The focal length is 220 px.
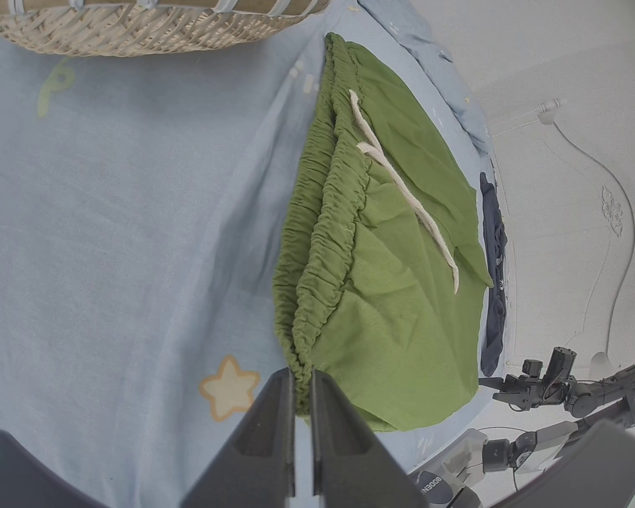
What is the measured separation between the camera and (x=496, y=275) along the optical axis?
0.552m

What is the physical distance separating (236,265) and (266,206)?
0.138ft

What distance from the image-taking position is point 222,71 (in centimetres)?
11.9

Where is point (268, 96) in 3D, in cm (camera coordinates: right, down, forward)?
(-3.5, -11.8, 14.0)

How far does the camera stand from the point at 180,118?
102 millimetres

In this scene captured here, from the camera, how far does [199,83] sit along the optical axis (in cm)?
10.9

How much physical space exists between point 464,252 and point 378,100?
0.236 m

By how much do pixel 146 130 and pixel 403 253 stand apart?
178 mm

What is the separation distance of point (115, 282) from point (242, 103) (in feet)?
0.440

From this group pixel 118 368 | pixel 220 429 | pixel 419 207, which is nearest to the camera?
pixel 118 368

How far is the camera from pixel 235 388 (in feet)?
0.342

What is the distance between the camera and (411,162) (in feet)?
0.673

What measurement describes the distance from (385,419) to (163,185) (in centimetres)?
21.2

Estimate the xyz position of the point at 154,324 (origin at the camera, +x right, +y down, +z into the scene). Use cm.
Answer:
(-7.6, 3.3, 8.4)

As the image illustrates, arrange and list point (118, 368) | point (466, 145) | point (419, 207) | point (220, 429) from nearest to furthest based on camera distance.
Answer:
point (118, 368)
point (220, 429)
point (419, 207)
point (466, 145)

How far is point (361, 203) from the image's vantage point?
0.131 metres

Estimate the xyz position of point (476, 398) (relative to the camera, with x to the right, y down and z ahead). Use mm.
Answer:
(403, 355, 412)

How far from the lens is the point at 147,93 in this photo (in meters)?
0.089

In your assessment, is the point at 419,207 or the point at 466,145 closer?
the point at 419,207

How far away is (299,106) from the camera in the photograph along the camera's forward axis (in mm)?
158

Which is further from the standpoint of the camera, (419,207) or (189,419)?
(419,207)

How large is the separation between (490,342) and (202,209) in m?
0.649

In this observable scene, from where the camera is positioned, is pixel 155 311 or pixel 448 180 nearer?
pixel 155 311
